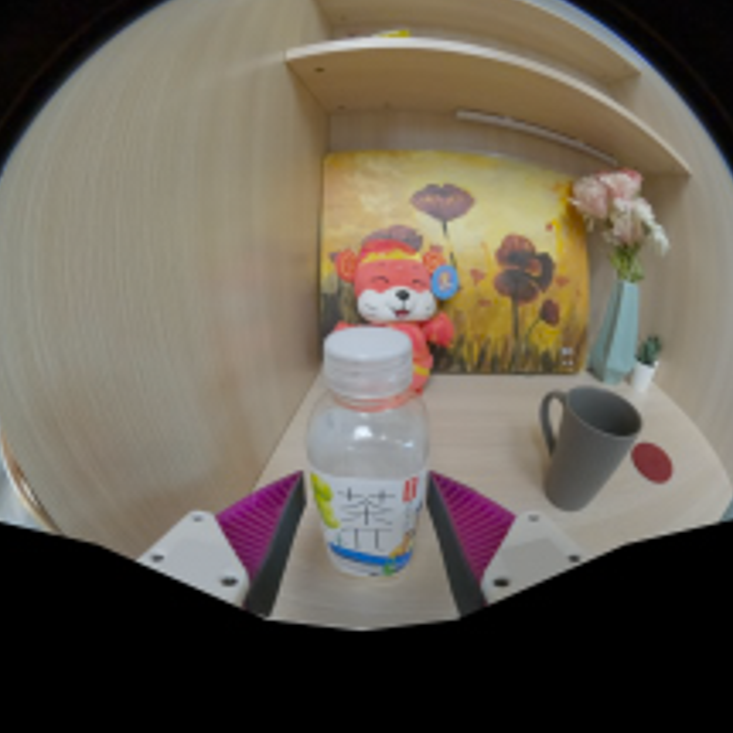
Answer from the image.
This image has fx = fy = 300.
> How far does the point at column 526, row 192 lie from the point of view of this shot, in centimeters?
about 41.0 cm
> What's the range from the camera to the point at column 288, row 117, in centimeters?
about 27.0 cm
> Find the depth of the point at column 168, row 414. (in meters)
about 0.160 m
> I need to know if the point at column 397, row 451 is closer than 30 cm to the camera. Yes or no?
yes
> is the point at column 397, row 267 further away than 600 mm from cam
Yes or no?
no
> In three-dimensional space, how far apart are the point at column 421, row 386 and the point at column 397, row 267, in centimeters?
about 17.6 cm
